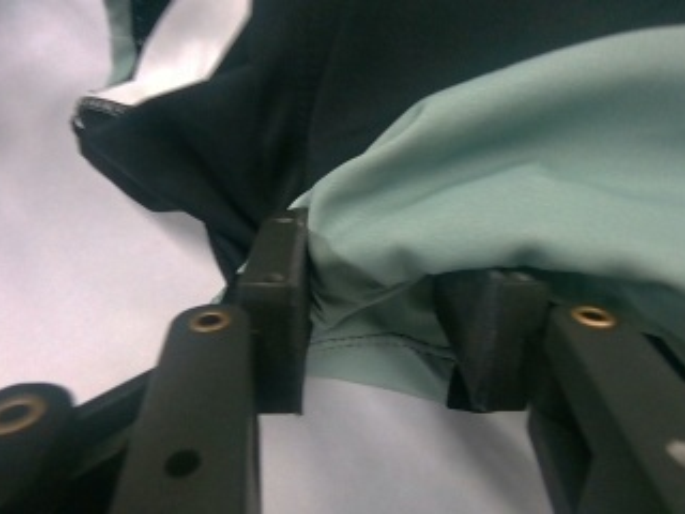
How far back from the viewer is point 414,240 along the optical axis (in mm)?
86

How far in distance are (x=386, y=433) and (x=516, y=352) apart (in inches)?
2.12

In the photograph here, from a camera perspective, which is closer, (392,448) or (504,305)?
(504,305)

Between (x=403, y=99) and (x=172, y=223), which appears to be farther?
(x=172, y=223)

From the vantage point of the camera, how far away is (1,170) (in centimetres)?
20.6

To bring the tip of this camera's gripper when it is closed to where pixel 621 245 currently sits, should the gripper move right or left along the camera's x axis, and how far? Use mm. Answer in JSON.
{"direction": "right", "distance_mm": 38}

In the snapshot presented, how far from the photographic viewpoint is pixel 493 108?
82 mm

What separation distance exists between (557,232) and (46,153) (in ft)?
0.693

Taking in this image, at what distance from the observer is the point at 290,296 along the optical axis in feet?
0.247

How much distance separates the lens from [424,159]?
88mm

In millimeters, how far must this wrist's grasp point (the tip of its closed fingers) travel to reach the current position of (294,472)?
55

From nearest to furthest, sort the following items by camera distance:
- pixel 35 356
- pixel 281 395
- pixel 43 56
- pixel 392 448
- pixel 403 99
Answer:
pixel 281 395, pixel 403 99, pixel 392 448, pixel 35 356, pixel 43 56

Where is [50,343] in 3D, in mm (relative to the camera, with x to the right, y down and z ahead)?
(-102, 30, 161)

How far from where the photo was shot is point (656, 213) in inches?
3.15

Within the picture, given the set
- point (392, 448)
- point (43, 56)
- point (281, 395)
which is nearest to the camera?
point (281, 395)

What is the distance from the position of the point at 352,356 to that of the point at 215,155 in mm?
72

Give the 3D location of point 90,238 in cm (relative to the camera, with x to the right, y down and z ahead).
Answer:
(-9.5, -0.7, 17.5)

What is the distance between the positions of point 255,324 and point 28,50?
249 mm

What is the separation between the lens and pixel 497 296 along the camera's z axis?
0.078m

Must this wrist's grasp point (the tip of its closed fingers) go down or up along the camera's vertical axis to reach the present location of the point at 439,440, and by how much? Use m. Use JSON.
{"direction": "down", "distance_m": 0.039}

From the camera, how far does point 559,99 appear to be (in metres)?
0.080

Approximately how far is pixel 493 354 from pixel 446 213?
0.086 feet

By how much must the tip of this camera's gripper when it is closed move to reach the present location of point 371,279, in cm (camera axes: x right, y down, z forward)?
(-0.2, -0.2, -1.9)

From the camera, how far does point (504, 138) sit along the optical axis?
8.5 cm

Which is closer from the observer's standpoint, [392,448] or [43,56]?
[392,448]

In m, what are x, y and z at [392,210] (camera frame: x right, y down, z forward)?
(0.010, -0.009, 0.091)

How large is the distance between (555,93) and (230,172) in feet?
0.301
